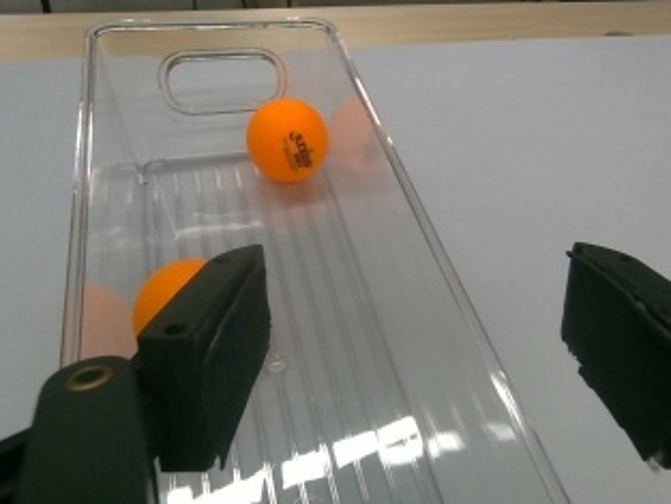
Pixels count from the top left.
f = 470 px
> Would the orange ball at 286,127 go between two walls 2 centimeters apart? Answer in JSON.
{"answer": false}
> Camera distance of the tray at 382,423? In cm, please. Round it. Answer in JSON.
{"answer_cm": 17}
